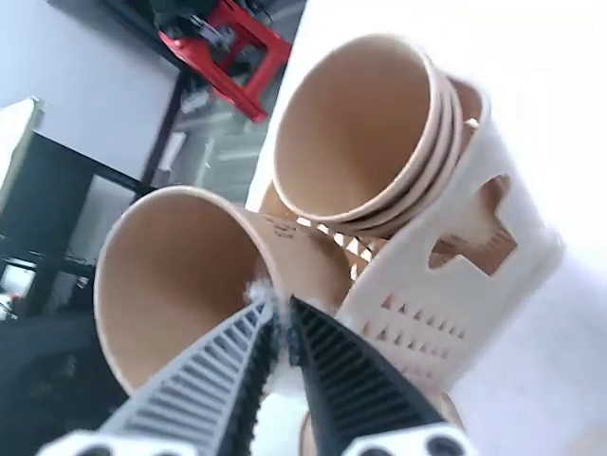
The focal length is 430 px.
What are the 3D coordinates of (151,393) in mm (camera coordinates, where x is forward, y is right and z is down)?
(90, -32, 35)

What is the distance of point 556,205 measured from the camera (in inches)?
10.78

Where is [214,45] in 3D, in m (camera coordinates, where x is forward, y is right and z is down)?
(1.802, -0.377, -0.769)

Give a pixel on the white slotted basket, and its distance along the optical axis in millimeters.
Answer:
(474, 266), 213 millimeters

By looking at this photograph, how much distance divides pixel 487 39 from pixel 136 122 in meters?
2.075

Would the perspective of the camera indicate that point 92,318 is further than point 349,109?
Yes

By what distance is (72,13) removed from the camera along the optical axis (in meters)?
1.851

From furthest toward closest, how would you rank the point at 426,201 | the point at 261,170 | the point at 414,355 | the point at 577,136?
the point at 261,170
the point at 577,136
the point at 414,355
the point at 426,201

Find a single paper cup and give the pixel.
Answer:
[181,284]

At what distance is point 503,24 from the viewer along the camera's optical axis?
34.1cm

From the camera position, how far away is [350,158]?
211 millimetres

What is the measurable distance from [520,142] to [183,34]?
149.5 centimetres

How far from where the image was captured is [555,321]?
25.3 centimetres

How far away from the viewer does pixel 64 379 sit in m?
0.378

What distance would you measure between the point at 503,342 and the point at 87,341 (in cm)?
34.7

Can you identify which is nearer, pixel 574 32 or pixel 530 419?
pixel 530 419

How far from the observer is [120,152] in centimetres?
209.1

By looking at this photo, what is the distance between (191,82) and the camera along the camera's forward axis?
2.317 metres

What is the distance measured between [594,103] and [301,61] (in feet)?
1.031
